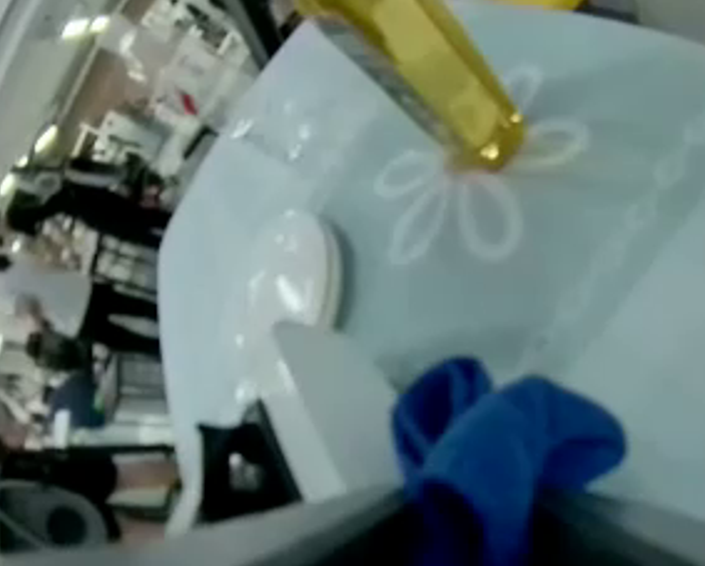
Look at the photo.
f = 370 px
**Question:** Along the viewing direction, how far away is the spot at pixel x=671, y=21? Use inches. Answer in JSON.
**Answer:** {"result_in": 16}

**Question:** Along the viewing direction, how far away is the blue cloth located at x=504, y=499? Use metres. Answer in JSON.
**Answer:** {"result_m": 0.08}

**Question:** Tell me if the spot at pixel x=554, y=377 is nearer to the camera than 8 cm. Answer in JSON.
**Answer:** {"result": false}

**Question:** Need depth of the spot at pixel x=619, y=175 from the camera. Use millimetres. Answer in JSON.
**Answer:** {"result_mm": 151}

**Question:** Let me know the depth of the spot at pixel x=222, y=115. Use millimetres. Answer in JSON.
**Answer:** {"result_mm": 370}

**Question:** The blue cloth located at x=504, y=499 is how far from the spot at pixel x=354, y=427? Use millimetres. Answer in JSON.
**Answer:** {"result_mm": 76}

